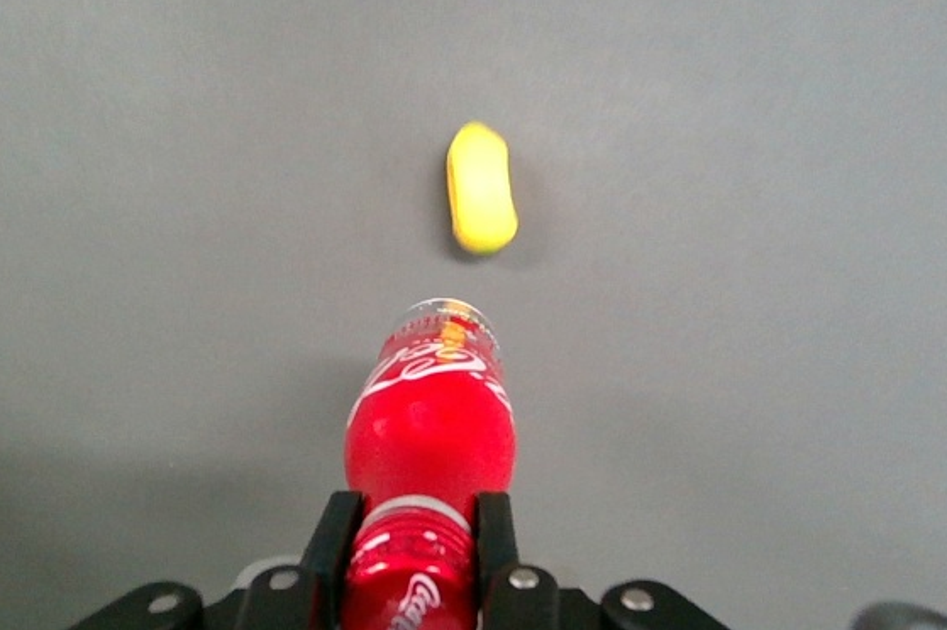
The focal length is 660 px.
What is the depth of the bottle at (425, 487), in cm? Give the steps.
True size ≈ 3.9 cm
Edges: (350, 485), (504, 490)
Size in the image = √((504 - 350)² + (490 - 485)²) = 154 px
Distance from the camera = focal length × true size / size in the image = 660 × 3.9 / 154 = 16.7 cm
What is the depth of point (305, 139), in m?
0.457
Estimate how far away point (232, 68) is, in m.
0.451
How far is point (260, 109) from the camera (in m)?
0.454
